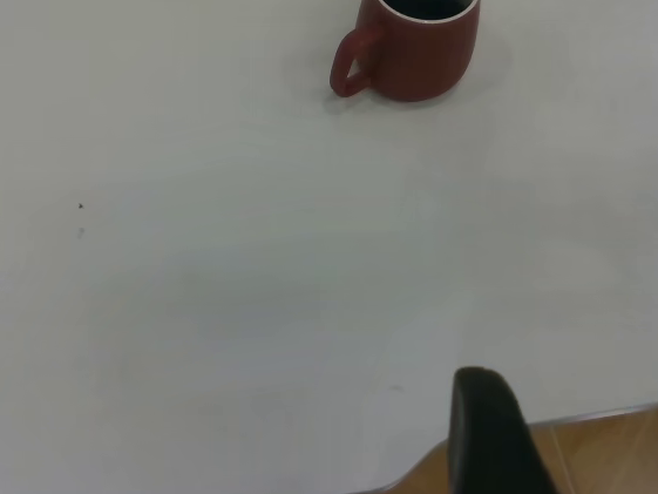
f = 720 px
How far apart are the red cup at <419, 36> and pixel <364, 220> in real space, point to point?
(a) 0.08 m
(b) 0.14 m
b

Work out how far pixel <597, 259> is from pixel <190, 376>.
(a) 0.30 m
(b) 0.97 m
(c) 0.54 m
(d) 0.17 m
a

Give me the range from the camera to the red cup at <419, 36>.
(a) 0.11 m
(b) 0.51 m
(c) 0.24 m
b

